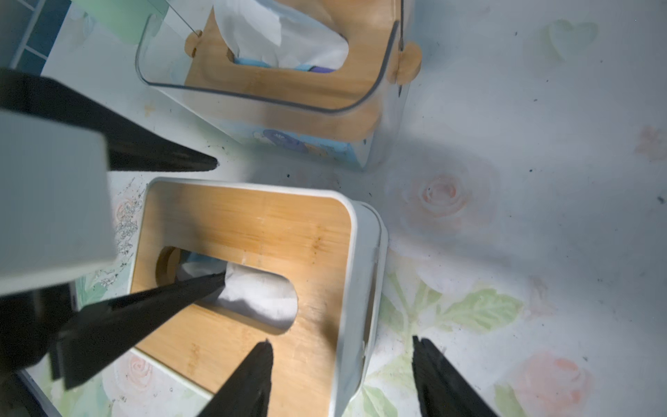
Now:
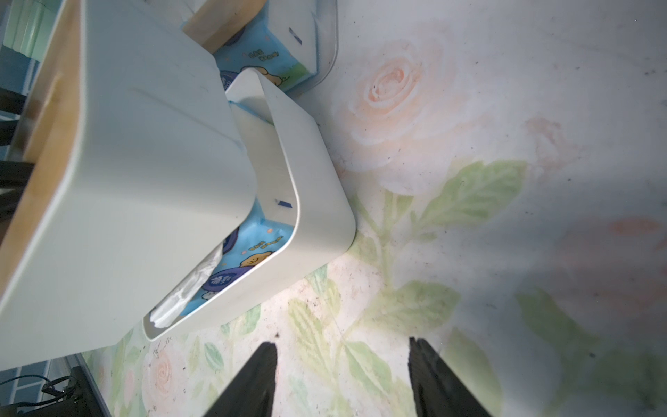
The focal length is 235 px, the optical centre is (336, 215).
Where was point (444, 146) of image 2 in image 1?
[473, 267]
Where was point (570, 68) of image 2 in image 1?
[563, 254]
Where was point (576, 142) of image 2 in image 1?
[552, 303]
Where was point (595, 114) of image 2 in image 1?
[567, 291]
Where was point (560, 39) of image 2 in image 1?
[563, 230]
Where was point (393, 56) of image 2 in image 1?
[450, 171]
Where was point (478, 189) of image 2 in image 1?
[489, 308]
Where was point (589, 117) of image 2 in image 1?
[563, 291]
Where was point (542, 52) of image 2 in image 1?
[550, 233]
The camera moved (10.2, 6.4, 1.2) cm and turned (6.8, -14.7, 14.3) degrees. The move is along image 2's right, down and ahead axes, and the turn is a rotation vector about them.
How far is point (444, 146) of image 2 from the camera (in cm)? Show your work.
Match in image 1: (473, 267)
Lens distortion: small
Without the rotation = (473, 267) rotated by (-6.8, 14.7, -14.3) degrees = (592, 259)
Shift in x = 592 - 444 = 148 px
Pixels from centre = 592 - 336 = 256 px
Depth = (focal length * move right - pixels from centre * move ahead) / shift = (235 * 10.2 - 256 * 1.2) / 148 = (2397 - 307.2) / 148 = 2089.8 / 148 = 14.1 cm
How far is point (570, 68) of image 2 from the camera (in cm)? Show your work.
Match in image 1: (563, 254)
Lens distortion: small, but non-square pixels can throw off triangulation
Estimated depth ≈ 11.5 cm
